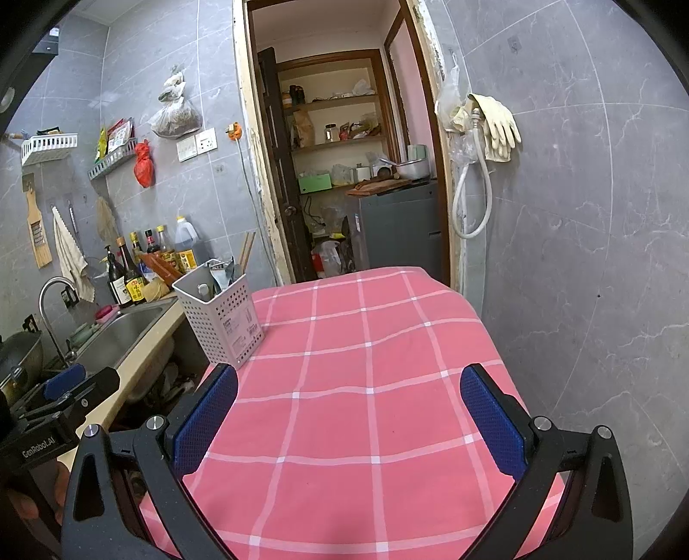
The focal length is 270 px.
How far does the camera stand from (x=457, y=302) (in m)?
0.466

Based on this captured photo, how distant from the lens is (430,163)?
136.9 centimetres

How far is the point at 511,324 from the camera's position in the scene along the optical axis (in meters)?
0.855

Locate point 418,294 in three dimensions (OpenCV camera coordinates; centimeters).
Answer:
(14.4, 0.7, 52.0)

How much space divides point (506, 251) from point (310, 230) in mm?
1667

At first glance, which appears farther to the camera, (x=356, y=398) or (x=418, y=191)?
(x=418, y=191)

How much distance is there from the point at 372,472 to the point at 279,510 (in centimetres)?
9.9

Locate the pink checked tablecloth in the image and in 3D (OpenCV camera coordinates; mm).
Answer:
(370, 388), at (32, 128, 330)

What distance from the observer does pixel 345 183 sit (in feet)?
6.579

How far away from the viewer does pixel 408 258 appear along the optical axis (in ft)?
4.539

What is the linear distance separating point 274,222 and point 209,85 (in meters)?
0.616

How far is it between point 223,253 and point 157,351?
1.734ft

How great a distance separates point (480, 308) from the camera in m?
1.092

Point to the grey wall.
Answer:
(581, 259)

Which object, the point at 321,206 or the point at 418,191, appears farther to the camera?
the point at 321,206

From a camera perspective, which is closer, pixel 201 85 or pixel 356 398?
pixel 356 398

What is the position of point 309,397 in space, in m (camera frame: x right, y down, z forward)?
(-0.049, 0.142, 0.332)

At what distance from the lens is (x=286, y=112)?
1.722 metres

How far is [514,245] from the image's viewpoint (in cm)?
76.3
